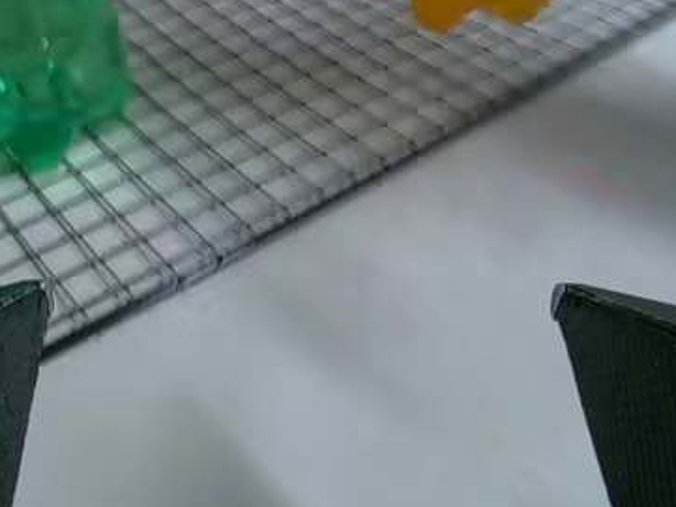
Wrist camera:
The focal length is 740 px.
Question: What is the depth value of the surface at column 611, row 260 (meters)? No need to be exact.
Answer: 0.21

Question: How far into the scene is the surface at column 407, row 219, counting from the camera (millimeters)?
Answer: 214

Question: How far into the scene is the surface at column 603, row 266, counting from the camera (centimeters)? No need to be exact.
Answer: 21

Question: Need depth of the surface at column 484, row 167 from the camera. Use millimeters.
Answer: 233

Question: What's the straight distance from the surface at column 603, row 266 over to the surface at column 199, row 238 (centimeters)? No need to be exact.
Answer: 11

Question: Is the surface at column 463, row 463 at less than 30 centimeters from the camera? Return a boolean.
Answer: true

